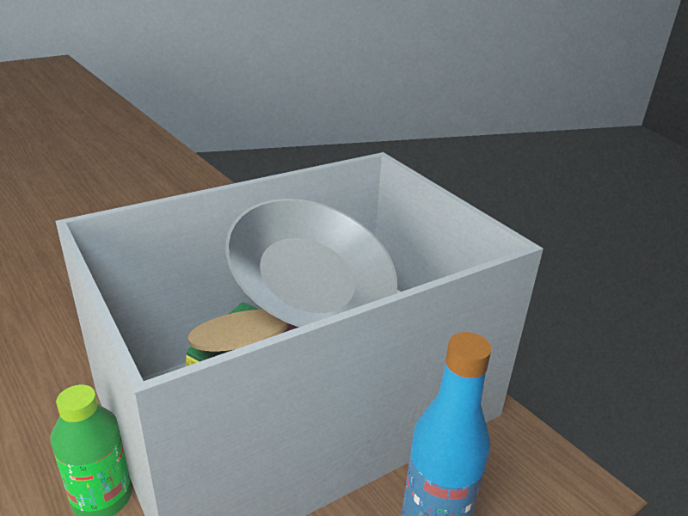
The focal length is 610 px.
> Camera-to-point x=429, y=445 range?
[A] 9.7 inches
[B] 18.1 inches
[B] 18.1 inches
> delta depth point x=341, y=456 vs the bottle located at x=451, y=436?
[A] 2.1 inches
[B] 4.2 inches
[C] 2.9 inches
[B] 4.2 inches
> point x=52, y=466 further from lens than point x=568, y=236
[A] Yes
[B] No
[B] No
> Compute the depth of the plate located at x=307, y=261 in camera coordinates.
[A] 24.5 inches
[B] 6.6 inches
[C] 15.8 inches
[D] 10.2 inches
[A] 24.5 inches
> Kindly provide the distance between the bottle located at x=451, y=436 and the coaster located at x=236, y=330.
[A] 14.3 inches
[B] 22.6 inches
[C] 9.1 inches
[C] 9.1 inches
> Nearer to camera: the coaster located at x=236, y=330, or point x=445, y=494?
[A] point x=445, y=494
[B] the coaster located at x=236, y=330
[A] point x=445, y=494
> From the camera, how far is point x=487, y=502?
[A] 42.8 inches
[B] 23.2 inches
[B] 23.2 inches
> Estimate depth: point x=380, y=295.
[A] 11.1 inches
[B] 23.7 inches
[B] 23.7 inches
